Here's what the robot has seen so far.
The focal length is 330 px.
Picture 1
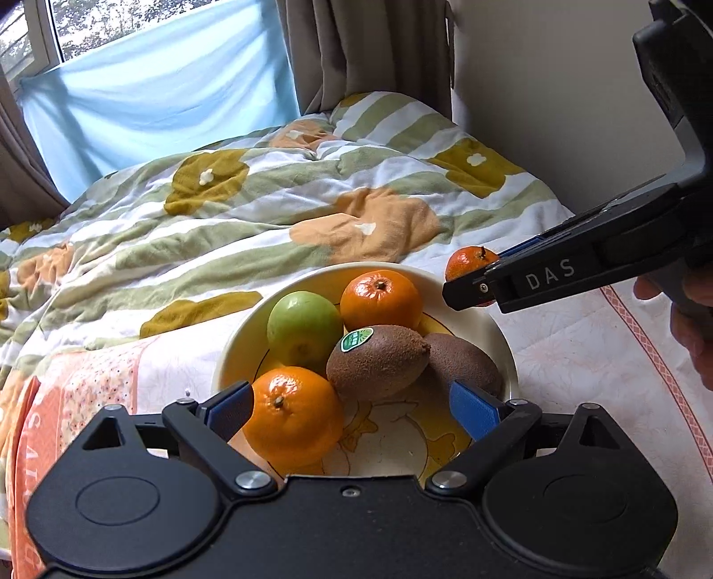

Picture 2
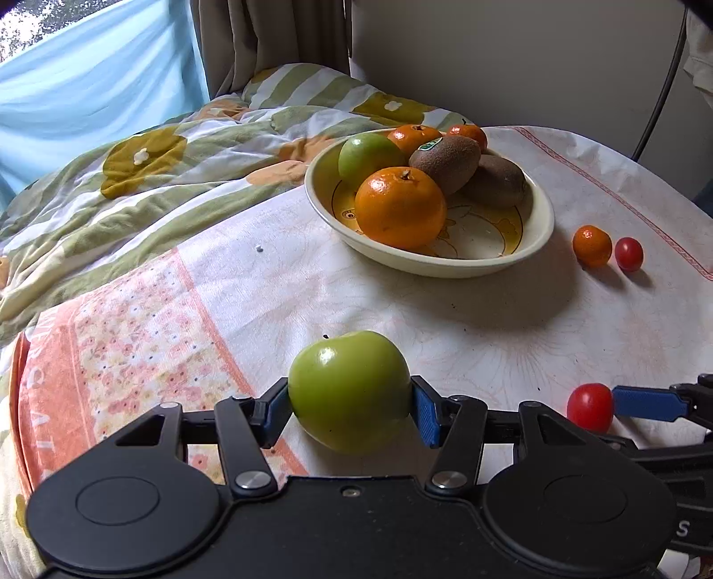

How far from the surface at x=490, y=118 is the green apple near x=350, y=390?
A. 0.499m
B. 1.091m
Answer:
B
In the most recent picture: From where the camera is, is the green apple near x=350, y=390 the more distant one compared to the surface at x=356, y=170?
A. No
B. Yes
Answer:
A
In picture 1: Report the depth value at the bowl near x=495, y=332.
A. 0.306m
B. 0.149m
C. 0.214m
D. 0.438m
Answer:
C
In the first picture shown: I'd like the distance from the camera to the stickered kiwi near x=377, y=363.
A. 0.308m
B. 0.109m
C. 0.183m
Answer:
C
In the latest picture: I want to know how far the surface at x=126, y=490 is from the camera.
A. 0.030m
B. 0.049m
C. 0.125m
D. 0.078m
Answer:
B
